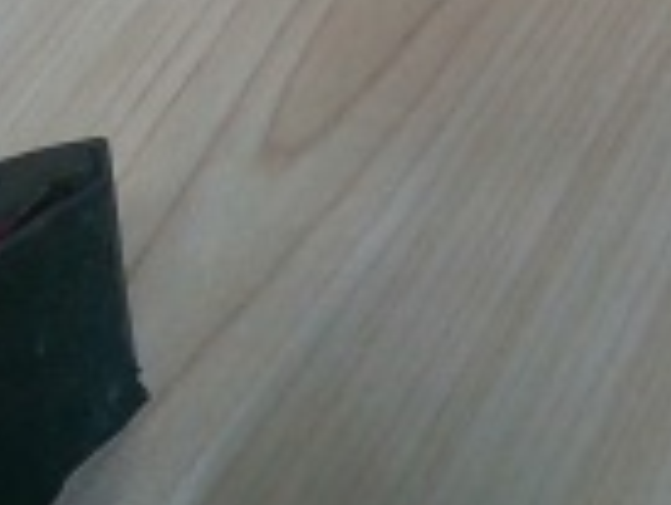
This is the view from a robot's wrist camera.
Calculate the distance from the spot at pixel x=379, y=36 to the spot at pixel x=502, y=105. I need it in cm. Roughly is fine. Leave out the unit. 2
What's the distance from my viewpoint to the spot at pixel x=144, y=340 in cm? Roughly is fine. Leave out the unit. 12
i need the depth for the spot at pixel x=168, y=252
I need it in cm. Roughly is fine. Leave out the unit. 12
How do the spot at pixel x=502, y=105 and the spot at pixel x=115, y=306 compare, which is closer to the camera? spot at pixel x=115, y=306
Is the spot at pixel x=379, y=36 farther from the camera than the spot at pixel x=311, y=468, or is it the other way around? spot at pixel x=379, y=36
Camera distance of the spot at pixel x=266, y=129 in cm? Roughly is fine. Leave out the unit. 13
